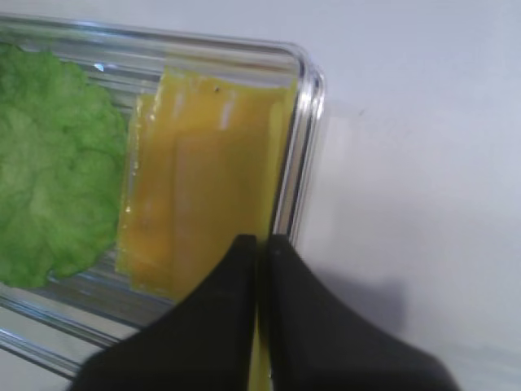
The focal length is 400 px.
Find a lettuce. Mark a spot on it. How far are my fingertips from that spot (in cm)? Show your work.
Where the fingertips would meet: at (261, 264), depth ≈ 12.2 cm
Lettuce: at (62, 129), depth ≈ 19.7 cm
Forward = object depth − fingertip depth = 19.7 − 12.2 = 7.5 cm
Right of the fingertips ≈ -9.8 cm
Down from the fingertips ≈ -5.1 cm
Total distance = √(forward² + right² + down²) = √(7.5² + (-9.8)² + (-5.1)²) = 13.4 cm
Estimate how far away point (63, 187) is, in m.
0.20
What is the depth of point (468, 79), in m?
0.17
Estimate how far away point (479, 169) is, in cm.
16.8
